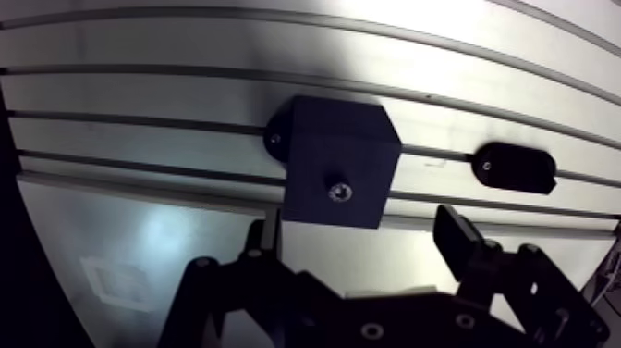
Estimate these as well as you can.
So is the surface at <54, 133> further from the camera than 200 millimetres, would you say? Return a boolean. true
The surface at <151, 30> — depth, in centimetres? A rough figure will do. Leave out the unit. 25
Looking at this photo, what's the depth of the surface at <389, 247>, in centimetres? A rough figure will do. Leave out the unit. 36
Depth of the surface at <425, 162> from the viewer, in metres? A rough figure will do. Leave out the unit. 0.31
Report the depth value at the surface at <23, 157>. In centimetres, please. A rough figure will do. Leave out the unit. 33
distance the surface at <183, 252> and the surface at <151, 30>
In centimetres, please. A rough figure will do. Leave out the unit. 23
